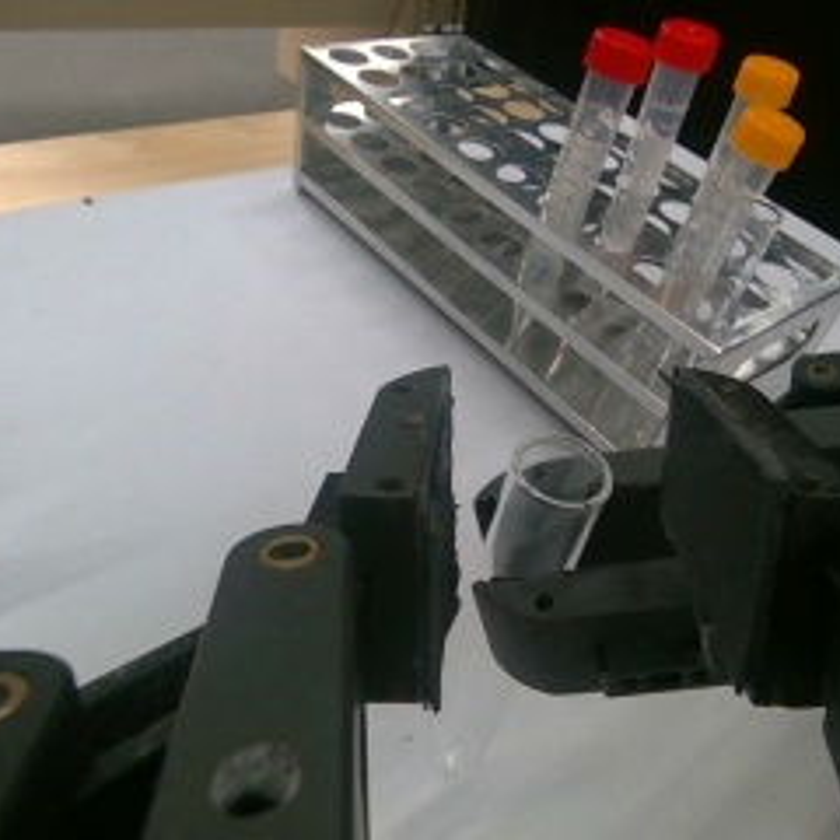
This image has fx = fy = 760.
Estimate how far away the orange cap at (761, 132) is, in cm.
23.2
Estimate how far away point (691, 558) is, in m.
0.108
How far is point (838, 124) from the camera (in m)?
0.981
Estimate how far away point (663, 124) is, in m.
0.283
